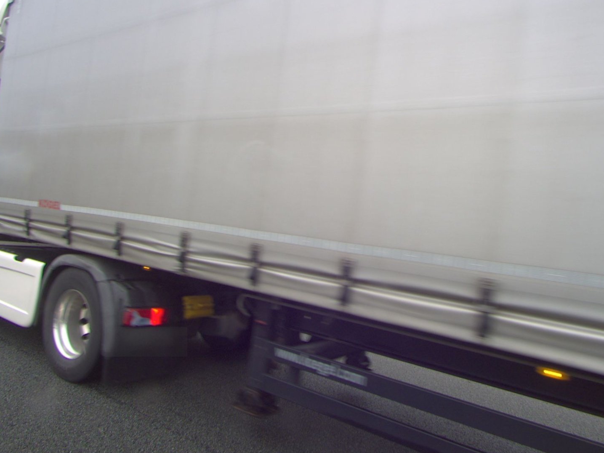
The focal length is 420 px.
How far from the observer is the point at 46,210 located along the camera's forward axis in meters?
4.17

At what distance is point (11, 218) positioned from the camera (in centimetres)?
460

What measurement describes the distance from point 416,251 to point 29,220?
4067mm

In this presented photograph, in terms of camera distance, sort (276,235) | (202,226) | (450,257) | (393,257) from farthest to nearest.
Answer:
(202,226), (276,235), (393,257), (450,257)

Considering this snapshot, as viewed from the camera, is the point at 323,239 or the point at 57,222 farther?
the point at 57,222

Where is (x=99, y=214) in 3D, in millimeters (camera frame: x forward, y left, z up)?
(3620, 1672, 88)

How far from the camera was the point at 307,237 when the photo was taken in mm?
2318

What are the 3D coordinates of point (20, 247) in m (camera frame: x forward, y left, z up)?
(5.42, 3.44, -0.26)

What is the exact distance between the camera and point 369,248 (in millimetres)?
2067

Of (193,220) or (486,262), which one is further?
(193,220)

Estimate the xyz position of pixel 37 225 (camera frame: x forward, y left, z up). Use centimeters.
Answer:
(424, 253, 0)

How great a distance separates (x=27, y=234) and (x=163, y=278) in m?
1.79

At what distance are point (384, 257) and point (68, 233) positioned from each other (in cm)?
313

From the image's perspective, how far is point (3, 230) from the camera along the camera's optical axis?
4.80 metres

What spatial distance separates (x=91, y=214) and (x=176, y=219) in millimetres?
1186

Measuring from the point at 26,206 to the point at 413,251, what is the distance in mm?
4069

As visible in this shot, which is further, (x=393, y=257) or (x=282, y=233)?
(x=282, y=233)

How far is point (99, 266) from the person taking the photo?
5.07m

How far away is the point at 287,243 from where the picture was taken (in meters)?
2.38

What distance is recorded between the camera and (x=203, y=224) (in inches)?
110

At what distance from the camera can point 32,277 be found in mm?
4288

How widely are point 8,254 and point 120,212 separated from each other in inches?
83.6

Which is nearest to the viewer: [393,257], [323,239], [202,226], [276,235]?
[393,257]
